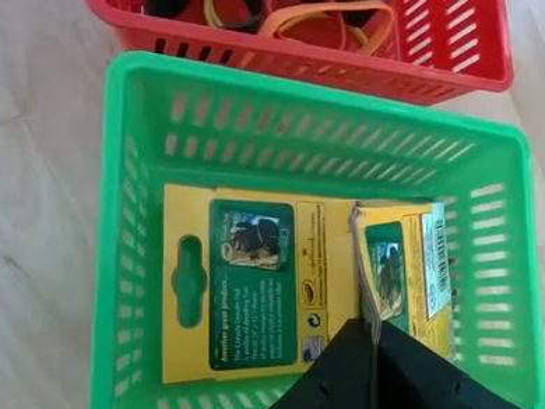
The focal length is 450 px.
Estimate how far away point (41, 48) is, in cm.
16.2
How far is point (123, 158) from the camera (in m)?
0.12
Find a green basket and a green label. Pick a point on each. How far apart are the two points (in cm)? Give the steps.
Green basket: at (210, 126), depth: about 14.7 cm
Green label: at (250, 225), depth: about 16.1 cm
Difference across the image: about 3.3 cm
Depth difference = 16.1 - 14.7 = 1.4 cm
Straight-line distance = sqrt(difference across the image^2 + depth difference^2) = sqrt(3.3^2 + 1.4^2) = 3.6 cm
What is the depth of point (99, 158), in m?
0.17
